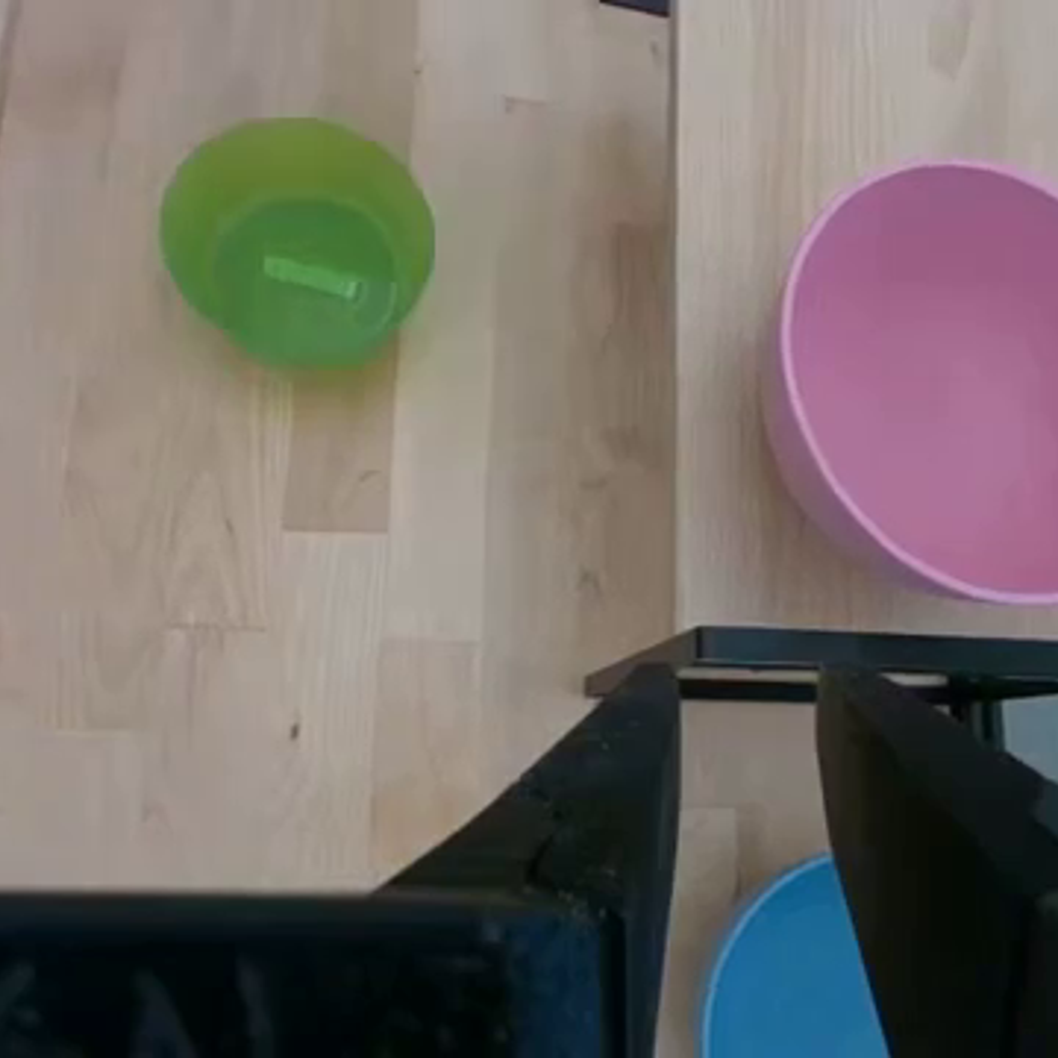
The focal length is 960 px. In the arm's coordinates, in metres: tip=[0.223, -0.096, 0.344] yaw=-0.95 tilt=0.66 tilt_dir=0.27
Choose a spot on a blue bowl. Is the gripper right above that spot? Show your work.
Blue bowl: pixel (792, 956)
Going straight down, the gripper lands at: (464, 767)
Error right in the image ~ 0.155 m
Error up in the image ~ -0.085 m
Image right, in the arm's axes = (cos(yaw), sin(yaw)) = (cos(-0.95), sin(-0.95)) = (0.582, -0.813)
Image up, in the arm's axes = (-sin(yaw), cos(yaw)) = (0.813, 0.582)
Move = error right * image right + error up * image up = 0.155 * (0.582, -0.813) + (-0.085) * (0.813, 0.582) = (0.021, -0.175) m
New position = tip + move = (0.223, -0.096) + (0.021, -0.175) = (0.244, -0.271) m
Distance to move = sqrt(0.021**2 + (-0.175)**2) = 0.176 m
Lined up (within 0.02 m)? 0.176 >= 0.02, so no
